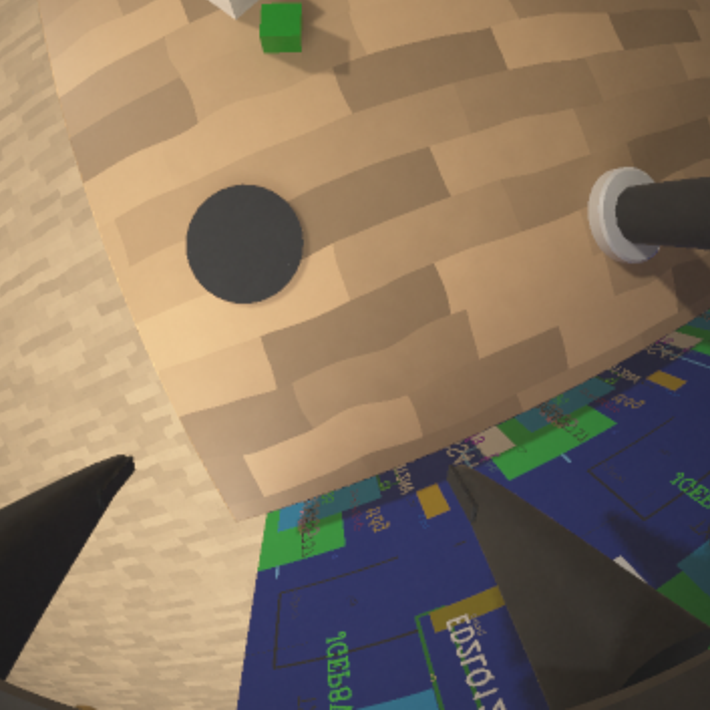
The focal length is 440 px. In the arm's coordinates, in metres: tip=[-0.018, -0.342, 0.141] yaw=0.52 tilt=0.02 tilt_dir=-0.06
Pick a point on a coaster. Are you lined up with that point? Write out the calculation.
Coaster: pixel (244, 244)
Going straight down, the gripper lands at: (303, 341)
Offset right in the picture ≈ -0.047 m
Offset up in the picture ≈ 0.077 m
Picture right, in the arm's axes = (cos(yaw), sin(yaw)) = (cos(0.52), sin(0.52)) = (0.868, 0.497)
Picture up, in the arm's axes = (-sin(yaw), cos(yaw)) = (-0.497, 0.868)
Move = offset right × picture right + offset up × picture up = -0.047 × (0.868, 0.497) + 0.077 × (-0.497, 0.868) = (-0.079, 0.043) m
New position = tip + move = (-0.018, -0.342) + (-0.079, 0.043) = (-0.097, -0.299) m
Distance to move = √((-0.079)² + 0.043²) = 0.090 m
Lined up (within 0.02 m)? 0.090 ≥ 0.02, so no
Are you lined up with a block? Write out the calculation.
Block: pixel (280, 27)
Going straight down, the gripper lands at: (303, 341)
Offset right in the picture ≈ -0.022 m
Offset up in the picture ≈ 0.249 m
Picture right, in the arm's axes = (cos(yaw), sin(yaw)) = (cos(0.52), sin(0.52)) = (0.868, 0.497)
Picture up, in the arm's axes = (-sin(yaw), cos(yaw)) = (-0.497, 0.868)
Move = offset right × picture right + offset up × picture up = -0.022 × (0.868, 0.497) + 0.249 × (-0.497, 0.868) = (-0.143, 0.205) m
New position = tip + move = (-0.018, -0.342) + (-0.143, 0.205) = (-0.161, -0.137) m
Distance to move = √((-0.143)² + 0.205²) = 0.250 m
Lined up (within 0.02 m)? 0.250 ≥ 0.02, so no
